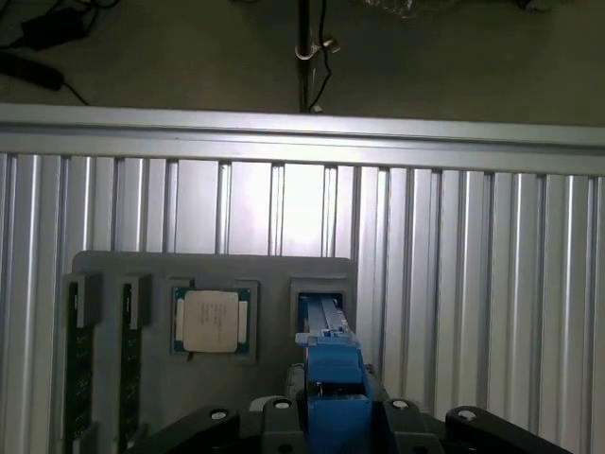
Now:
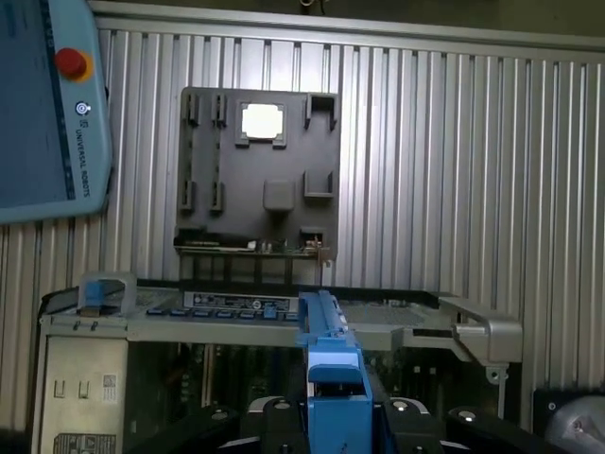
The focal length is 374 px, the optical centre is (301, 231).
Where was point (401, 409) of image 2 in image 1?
on the gripper
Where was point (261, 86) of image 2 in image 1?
[214, 246]
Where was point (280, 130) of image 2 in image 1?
[244, 339]
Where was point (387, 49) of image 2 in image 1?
[439, 169]
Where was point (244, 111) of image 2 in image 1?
[180, 302]
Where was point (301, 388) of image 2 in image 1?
on the gripper
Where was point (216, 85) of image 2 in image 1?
[136, 246]
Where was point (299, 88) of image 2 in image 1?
[281, 246]
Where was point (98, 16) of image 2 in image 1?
out of view
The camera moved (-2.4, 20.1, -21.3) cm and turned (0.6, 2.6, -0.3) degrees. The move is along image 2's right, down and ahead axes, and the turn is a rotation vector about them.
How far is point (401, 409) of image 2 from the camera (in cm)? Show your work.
Same point in image 1: it moves with the camera, so can't triangulate
Estimated depth ≈ 9.7 cm
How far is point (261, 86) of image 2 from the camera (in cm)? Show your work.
Same point in image 1: (214, 246)
Lens distortion: small
Corrected for the turn = (214, 246) rotated by (-0.6, -2.6, 0.3) degrees = (196, 250)
Parallax in y = 250 - 86 = 164 px
Pixels from centre = 250 - 231 = 19 px
Depth = (focal length × move down - pixels from centre × move ahead) / parallax = (374 × 20.1 - 19 × (-21.3)) / 164 = (7517.4 - (-404.7)) / 164 = 7922.1 / 164 = 48.3 cm
